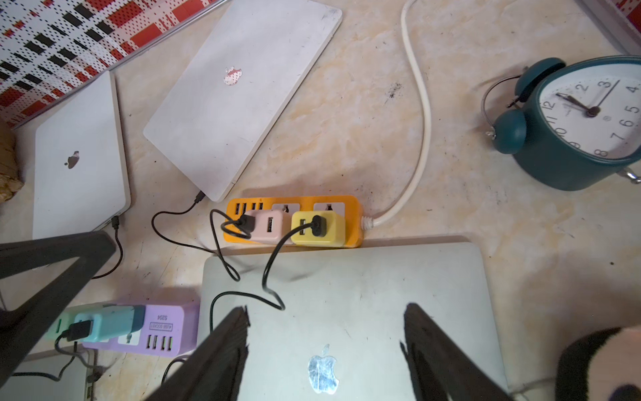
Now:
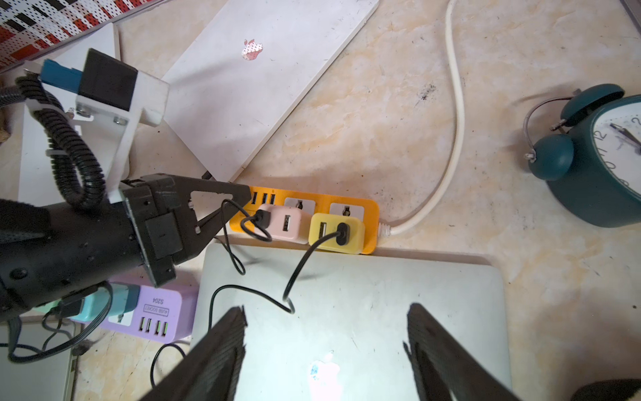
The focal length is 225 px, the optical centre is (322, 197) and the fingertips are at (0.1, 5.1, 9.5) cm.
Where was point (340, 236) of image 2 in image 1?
[314, 227]
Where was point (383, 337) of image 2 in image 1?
[374, 325]
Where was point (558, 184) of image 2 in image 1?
[523, 157]
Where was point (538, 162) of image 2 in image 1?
[498, 138]
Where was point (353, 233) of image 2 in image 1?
[329, 224]
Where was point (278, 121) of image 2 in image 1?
[261, 136]
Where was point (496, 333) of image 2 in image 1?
[481, 307]
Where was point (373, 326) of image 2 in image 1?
[364, 315]
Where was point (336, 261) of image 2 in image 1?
[324, 258]
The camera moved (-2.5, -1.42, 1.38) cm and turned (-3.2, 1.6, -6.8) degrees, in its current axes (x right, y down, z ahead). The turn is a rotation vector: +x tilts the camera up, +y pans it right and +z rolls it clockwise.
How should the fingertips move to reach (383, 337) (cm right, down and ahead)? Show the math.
In image 1: (374, 325)
Lens distortion: small
With the camera's turn undone = (374, 325) rotated by (3.2, -1.6, 6.8) degrees = (352, 313)
Shift in x = 352 - 383 = -31 px
Pixels from centre = 352 - 322 = 30 px
Depth = (focal length · move right - pixels from centre · move ahead) / shift = (225 · (-2.5) - 30 · 1.38) / (-31) = (-562.5 - 41.4) / (-31) = -603.9 / (-31) = 19.5 cm
Right of the camera ≈ 5.3 cm
Down from the camera ≈ 11.4 cm
From the fingertips = (right, down, depth) - fingertips = (5.3, 11.4, 19.5) - (0.1, 5.1, 9.5) = (5.2, 6.3, 10.0) cm
Would the fingertips close on that exact spot? no
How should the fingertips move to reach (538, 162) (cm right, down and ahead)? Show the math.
In image 1: (498, 138)
Lens distortion: small
With the camera's turn undone = (498, 138) rotated by (3.2, -1.6, 6.8) degrees = (497, 147)
Shift in x = 497 - 538 = -41 px
Pixels from centre = 497 - 322 = 175 px
Depth = (focal length · move right - pixels from centre · move ahead) / shift = (225 · (-2.5) - 175 · 1.38) / (-41) = (-562.5 - 241.5) / (-41) = -804 / (-41) = 19.6 cm
Right of the camera ≈ 18.9 cm
Down from the camera ≈ -2.9 cm
From the fingertips = (right, down, depth) - fingertips = (18.9, -2.9, 19.6) - (0.1, 5.1, 9.5) = (18.8, -8.0, 10.1) cm
Would the fingertips close on that exact spot? no
